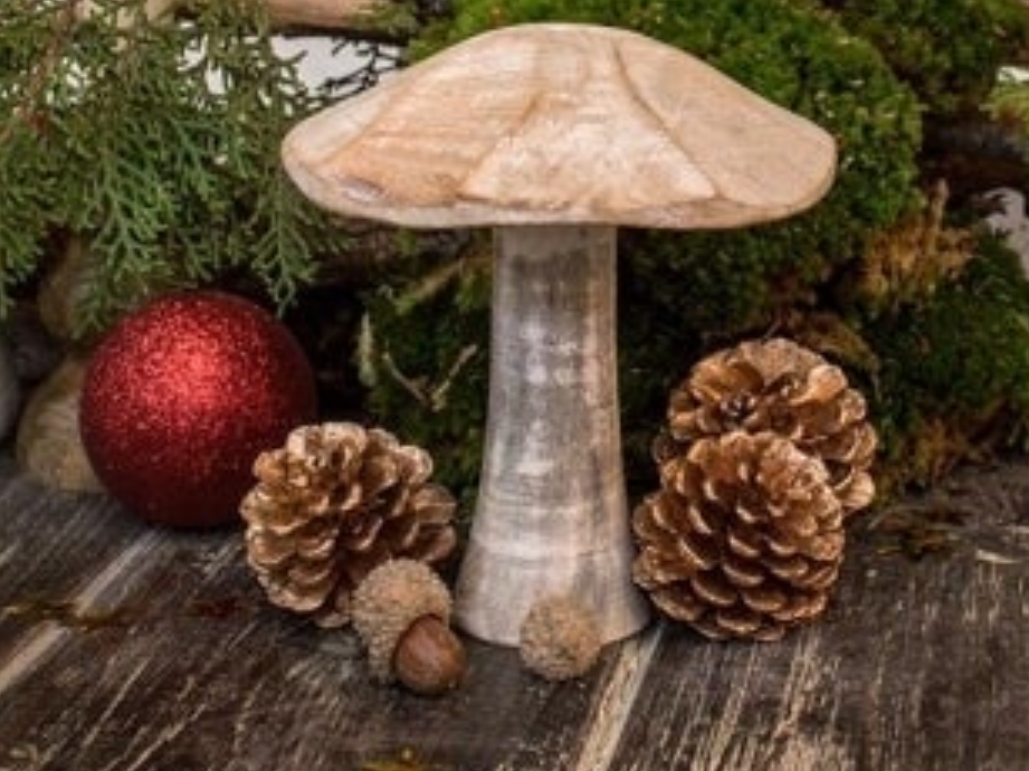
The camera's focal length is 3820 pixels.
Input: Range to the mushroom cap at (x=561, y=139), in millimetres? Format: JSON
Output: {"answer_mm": 1073}
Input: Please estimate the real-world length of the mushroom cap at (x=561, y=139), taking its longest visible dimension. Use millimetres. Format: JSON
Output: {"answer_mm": 155}
